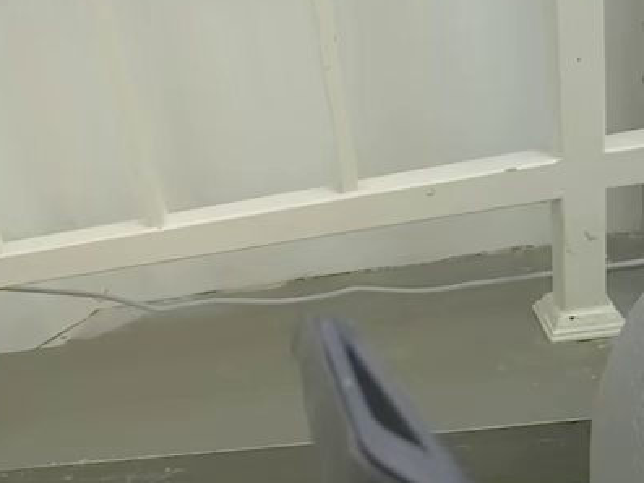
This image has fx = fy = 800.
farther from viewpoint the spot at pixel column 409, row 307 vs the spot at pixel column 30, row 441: the spot at pixel column 409, row 307
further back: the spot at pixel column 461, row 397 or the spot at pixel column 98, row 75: the spot at pixel column 98, row 75
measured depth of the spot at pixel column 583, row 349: 0.817m
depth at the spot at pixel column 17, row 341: 1.010m
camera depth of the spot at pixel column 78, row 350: 0.953m
